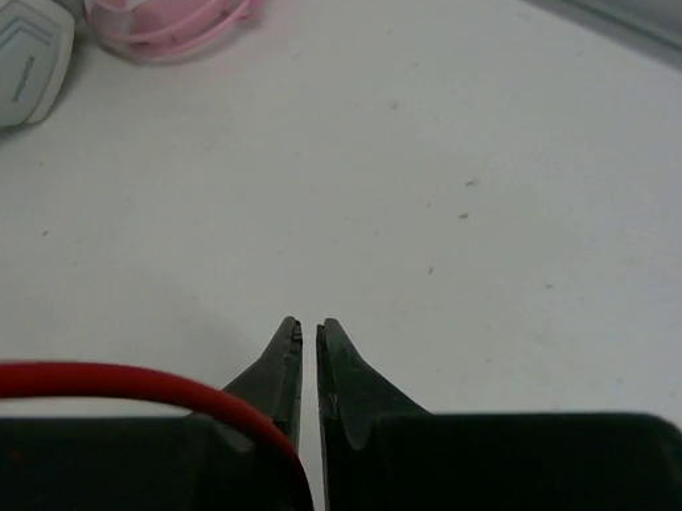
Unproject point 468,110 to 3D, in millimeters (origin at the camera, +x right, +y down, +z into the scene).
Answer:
(95, -109, 393)

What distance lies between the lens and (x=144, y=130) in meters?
0.402

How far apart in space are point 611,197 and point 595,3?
215 millimetres

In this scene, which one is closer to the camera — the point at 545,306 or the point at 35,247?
the point at 545,306

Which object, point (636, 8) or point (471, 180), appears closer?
point (471, 180)

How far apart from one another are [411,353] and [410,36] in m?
0.269

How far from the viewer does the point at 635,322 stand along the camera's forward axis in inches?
12.40

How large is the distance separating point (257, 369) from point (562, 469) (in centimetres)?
7.8

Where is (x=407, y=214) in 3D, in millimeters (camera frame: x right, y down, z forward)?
(45, -28, 356)

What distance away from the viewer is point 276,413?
82 mm

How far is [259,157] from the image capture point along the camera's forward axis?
0.383m

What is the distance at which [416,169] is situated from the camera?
14.64 inches

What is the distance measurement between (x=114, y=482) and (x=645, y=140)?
0.422 meters

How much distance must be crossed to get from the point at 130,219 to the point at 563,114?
0.325 metres

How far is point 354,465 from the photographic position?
1.72 inches

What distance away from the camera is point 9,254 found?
14.07 inches

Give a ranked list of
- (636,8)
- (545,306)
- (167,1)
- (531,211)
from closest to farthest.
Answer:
(545,306), (531,211), (167,1), (636,8)

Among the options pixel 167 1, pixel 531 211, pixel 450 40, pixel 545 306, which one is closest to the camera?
pixel 545 306

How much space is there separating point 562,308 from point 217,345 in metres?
0.213

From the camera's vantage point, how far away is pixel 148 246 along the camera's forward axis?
35.5cm

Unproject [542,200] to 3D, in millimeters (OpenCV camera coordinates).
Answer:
(135, -37, 356)

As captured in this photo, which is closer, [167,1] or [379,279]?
[379,279]

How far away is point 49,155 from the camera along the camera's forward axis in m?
0.396
